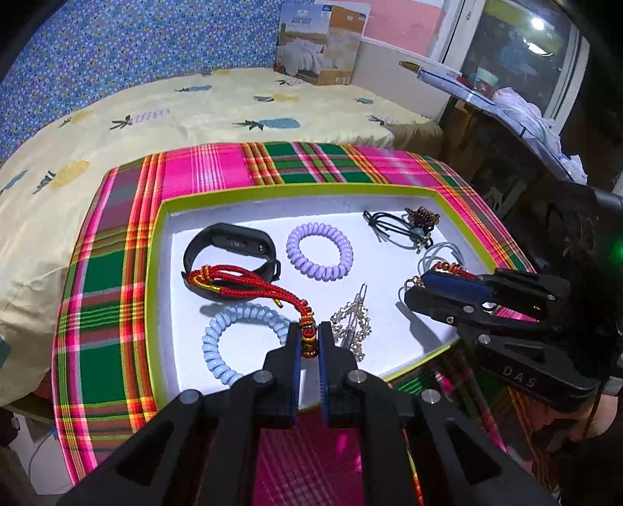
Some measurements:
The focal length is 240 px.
Input: what depth is the point at column 414, row 275 at
(Unit: cm)
Output: ~19.4cm
Input: Quick one: the point at column 400, row 263 nearer the lens than the point at column 132, row 417? True or false?
Output: False
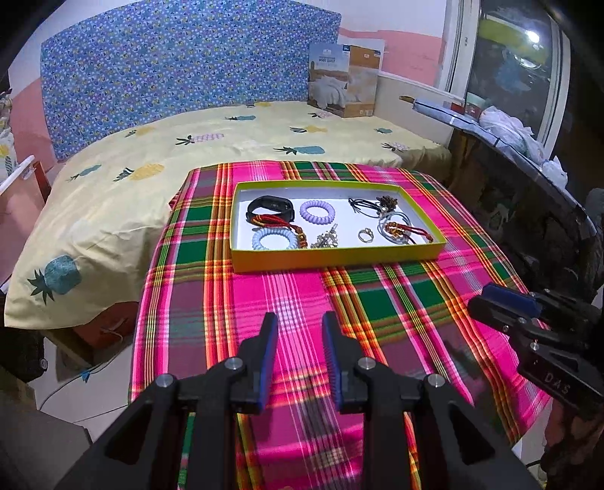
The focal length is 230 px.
Input: what depth is the point at column 369, row 174 at
(Unit: cm)
Output: ~46.2cm
Input: Quick one: the point at column 218, row 395 nearer the lens than the point at column 368, row 127? True or false?
Output: True
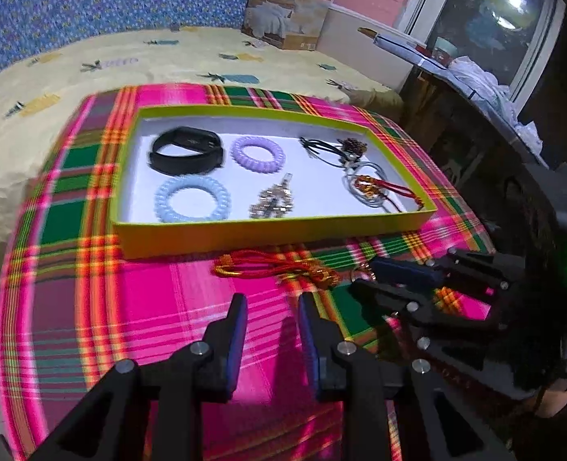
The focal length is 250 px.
Input: what depth is the point at column 264, row 116 at
(Unit: cm)
Output: ~24.9cm
Input: Quick one: the point at column 230, row 111 nearer the lens than the point at column 322, row 29? True or false?
Output: True
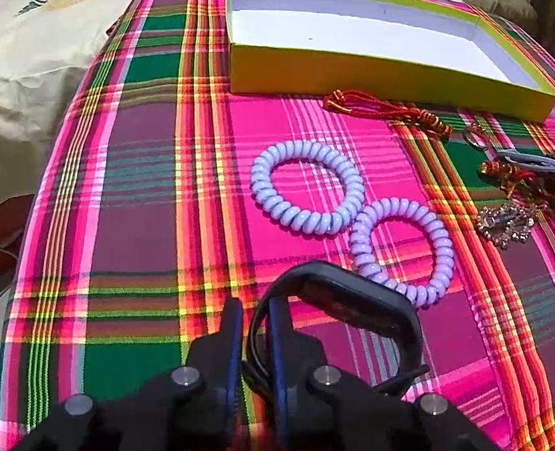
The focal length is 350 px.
Input: what depth is the point at column 507, row 358 at
(Unit: cm)
Output: ~12.4cm
Input: Quick one: the point at column 438, row 252 nearer the lens than the point at column 522, row 132? True or false?
Output: True
